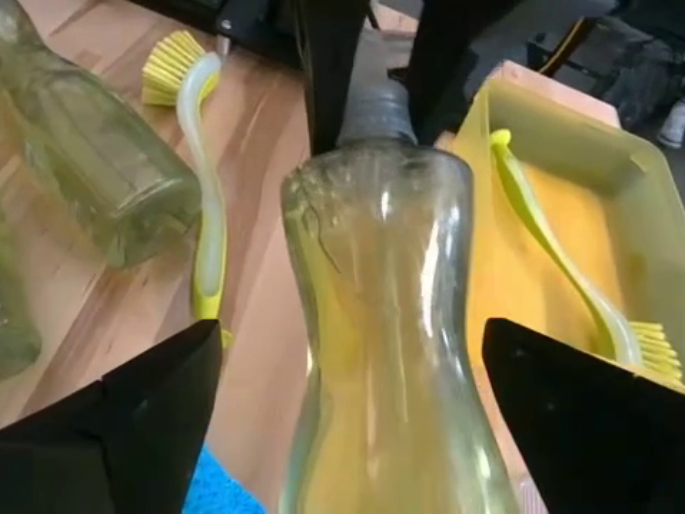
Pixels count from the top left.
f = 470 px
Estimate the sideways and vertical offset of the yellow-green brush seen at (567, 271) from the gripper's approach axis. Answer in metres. It's 0.191 m right and 0.087 m down in the gripper's frame.
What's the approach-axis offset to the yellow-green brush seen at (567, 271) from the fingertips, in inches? Something like 9.8 in.
